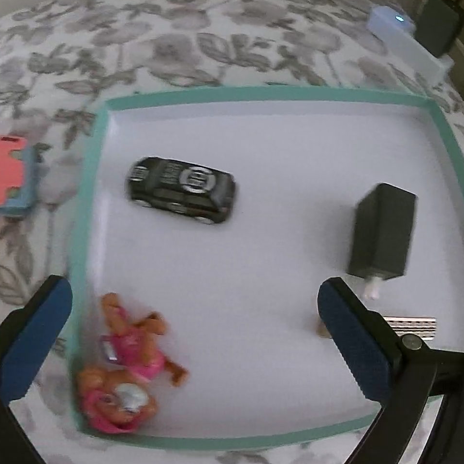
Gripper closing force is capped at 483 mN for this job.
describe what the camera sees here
A white tray with a teal rim sits on floral fabric, holding a dark toy car, a small doll-like toy with pink parts, a black block-shaped object and a striped item partly behind the gripper.

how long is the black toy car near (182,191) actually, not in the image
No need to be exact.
3 inches

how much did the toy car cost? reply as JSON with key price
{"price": "can't tell from the photo"}

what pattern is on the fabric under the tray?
grey flowers and leaves

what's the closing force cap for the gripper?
483 mN

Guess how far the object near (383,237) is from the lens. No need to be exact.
5 inches

